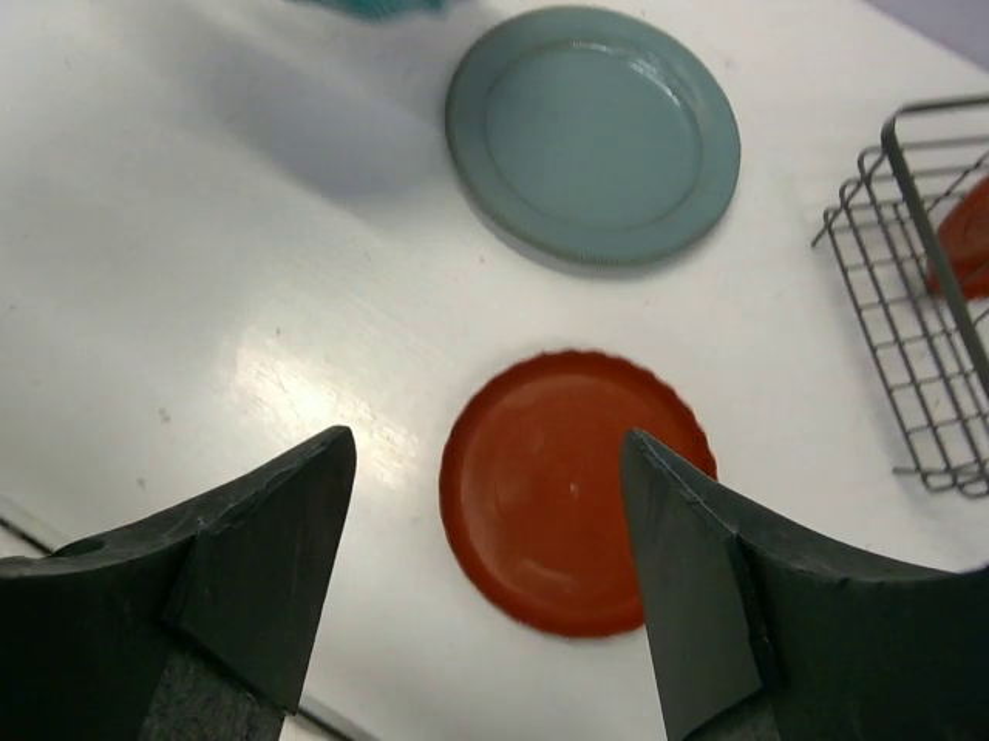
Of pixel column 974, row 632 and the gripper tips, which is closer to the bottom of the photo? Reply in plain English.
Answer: Pixel column 974, row 632 is nearer the bottom of the photo than the gripper tips.
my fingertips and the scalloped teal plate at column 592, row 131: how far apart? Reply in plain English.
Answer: 0.364 m from the fingertips.
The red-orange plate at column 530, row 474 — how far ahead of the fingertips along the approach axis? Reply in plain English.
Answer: Around 0.110 m to go.
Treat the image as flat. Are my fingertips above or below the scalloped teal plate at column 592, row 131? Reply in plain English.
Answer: The fingertips appear below the scalloped teal plate at column 592, row 131 in the image.
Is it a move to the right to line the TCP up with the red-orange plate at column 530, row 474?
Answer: yes
